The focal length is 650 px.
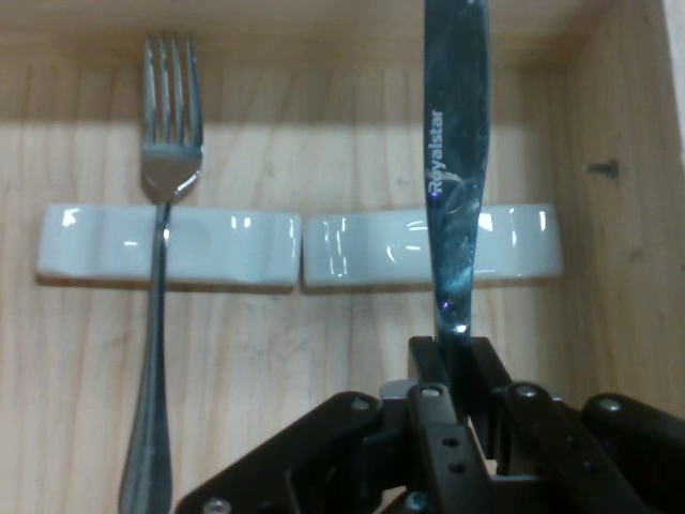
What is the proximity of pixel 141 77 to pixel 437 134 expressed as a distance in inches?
7.73

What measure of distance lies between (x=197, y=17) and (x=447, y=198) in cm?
16.7

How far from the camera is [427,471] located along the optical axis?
4.09 inches

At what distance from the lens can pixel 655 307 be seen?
0.230m

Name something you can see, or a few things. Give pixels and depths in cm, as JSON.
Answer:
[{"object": "fork", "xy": [166, 214], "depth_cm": 28.8}, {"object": "knife", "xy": [454, 161], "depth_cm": 17.5}]

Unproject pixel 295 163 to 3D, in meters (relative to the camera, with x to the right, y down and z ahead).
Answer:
(-0.022, -0.044, 0.307)

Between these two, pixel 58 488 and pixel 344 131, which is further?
pixel 344 131

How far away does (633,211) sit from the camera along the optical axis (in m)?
0.246

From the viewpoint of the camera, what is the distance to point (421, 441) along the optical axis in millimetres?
113

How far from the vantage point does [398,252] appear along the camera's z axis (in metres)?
0.287

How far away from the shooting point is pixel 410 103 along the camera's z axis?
1.035 ft

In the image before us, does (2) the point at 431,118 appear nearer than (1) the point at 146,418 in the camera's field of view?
Yes

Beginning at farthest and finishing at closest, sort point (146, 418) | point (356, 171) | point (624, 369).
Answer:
point (356, 171) > point (146, 418) > point (624, 369)

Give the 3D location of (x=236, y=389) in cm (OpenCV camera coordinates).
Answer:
(-4.6, 5.8, 28.1)

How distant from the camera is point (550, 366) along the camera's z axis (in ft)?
0.932

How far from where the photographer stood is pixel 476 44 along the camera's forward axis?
0.173m

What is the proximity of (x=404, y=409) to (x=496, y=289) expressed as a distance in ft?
0.536

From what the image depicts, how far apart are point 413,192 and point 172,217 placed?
0.363 ft
